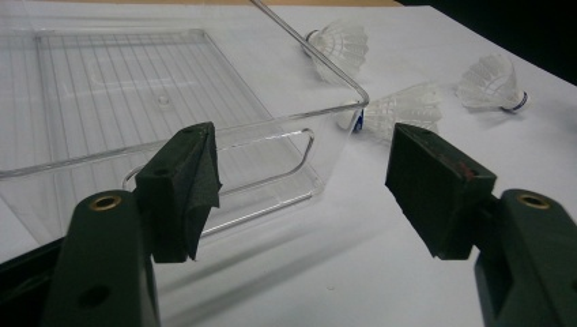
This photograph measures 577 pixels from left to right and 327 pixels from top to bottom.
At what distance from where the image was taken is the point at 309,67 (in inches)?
7.37

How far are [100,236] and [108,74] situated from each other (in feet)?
0.751

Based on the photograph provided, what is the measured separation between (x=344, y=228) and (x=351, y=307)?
4.7 cm

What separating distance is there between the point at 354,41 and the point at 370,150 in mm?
138

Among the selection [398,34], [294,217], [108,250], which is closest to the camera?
[108,250]

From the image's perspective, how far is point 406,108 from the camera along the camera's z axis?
9.03 inches

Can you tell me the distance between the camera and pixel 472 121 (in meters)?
0.323

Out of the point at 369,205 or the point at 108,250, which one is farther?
the point at 369,205

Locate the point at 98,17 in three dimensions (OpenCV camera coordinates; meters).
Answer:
(-0.197, -0.153, 0.305)

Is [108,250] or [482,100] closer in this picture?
[108,250]

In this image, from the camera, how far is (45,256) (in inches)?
2.49

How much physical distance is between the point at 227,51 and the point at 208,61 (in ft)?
0.085

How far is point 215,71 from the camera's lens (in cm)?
28.0

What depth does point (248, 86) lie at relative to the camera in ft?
0.895

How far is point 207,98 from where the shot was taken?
248 millimetres

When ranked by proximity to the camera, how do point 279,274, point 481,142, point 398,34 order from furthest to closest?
point 398,34 → point 481,142 → point 279,274

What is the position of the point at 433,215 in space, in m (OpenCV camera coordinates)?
(0.043, 0.015, 0.086)

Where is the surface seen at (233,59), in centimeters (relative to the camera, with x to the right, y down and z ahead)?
(-5.4, -10.5, 29.6)

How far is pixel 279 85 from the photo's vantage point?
23.3 centimetres

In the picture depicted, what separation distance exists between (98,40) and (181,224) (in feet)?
0.920

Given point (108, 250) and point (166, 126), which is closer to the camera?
point (108, 250)

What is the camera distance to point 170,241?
0.078 metres

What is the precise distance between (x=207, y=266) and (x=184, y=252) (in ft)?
0.244
